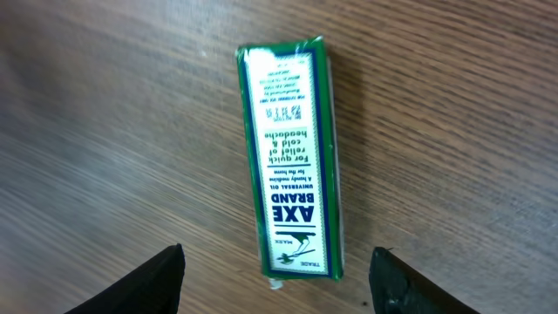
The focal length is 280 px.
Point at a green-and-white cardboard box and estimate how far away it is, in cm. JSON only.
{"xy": [283, 69], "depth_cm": 9.7}
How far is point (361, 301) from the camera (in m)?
0.140
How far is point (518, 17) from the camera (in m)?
0.100
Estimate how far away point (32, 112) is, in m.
0.165
